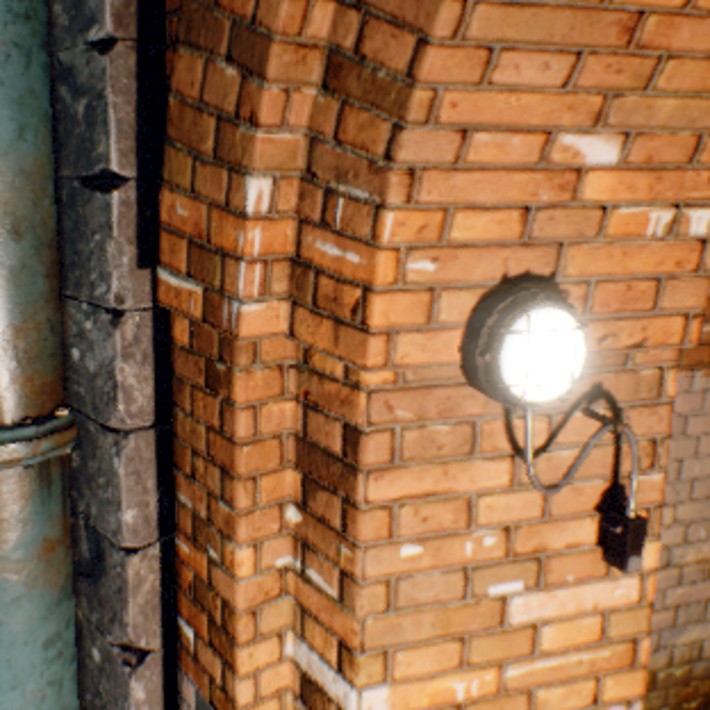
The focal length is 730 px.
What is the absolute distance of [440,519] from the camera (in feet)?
5.95

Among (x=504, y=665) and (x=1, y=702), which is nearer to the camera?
(x=504, y=665)

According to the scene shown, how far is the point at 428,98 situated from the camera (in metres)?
1.38

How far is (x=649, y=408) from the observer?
77.5 inches

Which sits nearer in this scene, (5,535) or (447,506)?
(447,506)

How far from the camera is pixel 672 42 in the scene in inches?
59.0

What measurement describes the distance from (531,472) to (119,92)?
1468 mm

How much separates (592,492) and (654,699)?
1.85 metres

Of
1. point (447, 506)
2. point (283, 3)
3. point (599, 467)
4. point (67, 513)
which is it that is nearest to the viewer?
point (283, 3)

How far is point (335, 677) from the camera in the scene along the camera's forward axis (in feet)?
6.25

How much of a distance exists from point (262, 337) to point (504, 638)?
0.98 m

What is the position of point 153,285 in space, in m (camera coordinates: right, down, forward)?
(-0.62, -0.22, 2.15)

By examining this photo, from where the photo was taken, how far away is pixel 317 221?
5.35ft

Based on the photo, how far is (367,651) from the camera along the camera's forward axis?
183 centimetres

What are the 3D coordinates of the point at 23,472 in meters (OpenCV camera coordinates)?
(-1.09, 0.38, 2.30)

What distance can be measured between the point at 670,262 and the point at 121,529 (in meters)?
1.72

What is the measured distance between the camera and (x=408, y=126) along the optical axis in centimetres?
140

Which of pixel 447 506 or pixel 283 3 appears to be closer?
pixel 283 3

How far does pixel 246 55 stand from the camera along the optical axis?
1.52m

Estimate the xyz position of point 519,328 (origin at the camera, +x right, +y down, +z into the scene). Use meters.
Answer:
(0.33, -0.06, 1.58)

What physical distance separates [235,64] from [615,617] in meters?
1.71

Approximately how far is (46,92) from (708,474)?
9.39 ft

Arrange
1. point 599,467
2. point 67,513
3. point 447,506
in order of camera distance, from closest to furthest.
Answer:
point 447,506, point 599,467, point 67,513
